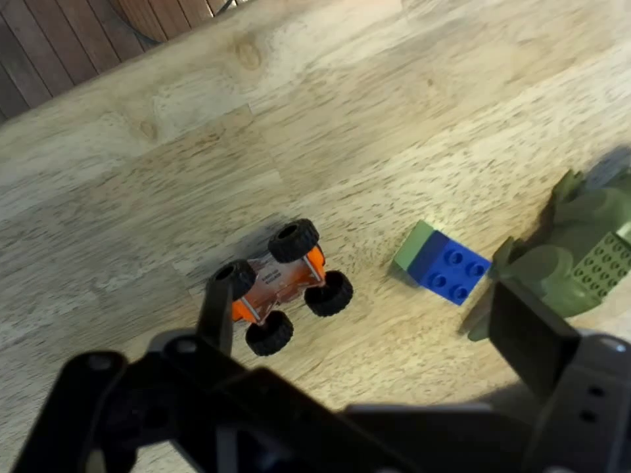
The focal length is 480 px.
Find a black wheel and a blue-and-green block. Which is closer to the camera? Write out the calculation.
Black wheel: at (293, 240), depth ≈ 24.5 cm
Blue-and-green block: at (440, 263), depth ≈ 27.1 cm
Comparison: 24.5 < 27.1
Closer to the camera: black wheel
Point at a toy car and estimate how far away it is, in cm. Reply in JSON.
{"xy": [270, 278], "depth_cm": 26.7}
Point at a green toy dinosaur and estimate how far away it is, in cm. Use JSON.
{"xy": [608, 219], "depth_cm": 27.1}
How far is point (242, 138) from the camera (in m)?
0.271
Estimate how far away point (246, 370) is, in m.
0.101
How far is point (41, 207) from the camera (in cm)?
26.7
